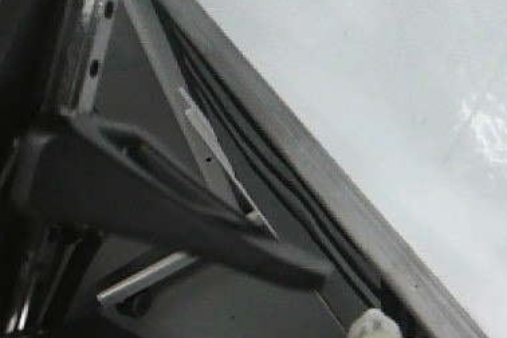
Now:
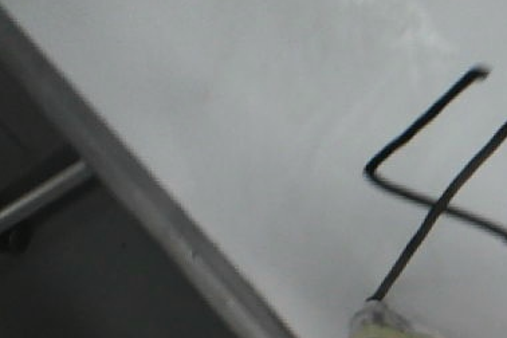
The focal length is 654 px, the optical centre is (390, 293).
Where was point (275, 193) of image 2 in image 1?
[494, 237]
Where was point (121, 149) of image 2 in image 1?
[355, 202]
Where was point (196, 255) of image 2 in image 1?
[414, 287]
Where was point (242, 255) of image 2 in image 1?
[456, 287]
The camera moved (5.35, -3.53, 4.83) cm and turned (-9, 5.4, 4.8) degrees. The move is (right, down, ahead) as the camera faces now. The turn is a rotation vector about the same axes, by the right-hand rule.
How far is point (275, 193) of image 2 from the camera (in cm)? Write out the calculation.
In image 1: (494, 237)
Lens distortion: small
With the camera's turn undone = (494, 237) rotated by (9, -5.4, -4.8) degrees = (424, 126)
Parallax in x = 424 − 275 = 149 px
Pixels from centre = 424 − 390 = 34 px
Depth = (focal length × move right − pixels from centre × move ahead) / parallax = (654 × 5.35 − 34 × 4.83) / 149 = (3498.9 − 164.22) / 149 = 3334.68 / 149 = 22.4 cm
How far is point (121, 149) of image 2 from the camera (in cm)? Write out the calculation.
In image 1: (355, 202)
Lens distortion: small
With the camera's turn undone = (355, 202) rotated by (9, -5.4, -4.8) degrees = (278, 99)
Parallax in x = 278 − 121 = 157 px
Pixels from centre = 278 − 390 = -112 px
Depth = (focal length × move right − pixels from centre × move ahead) / parallax = (654 × 5.35 − (-112) × 4.83) / 157 = (3498.9 − (-540.96)) / 157 = 4039.86 / 157 = 25.7 cm
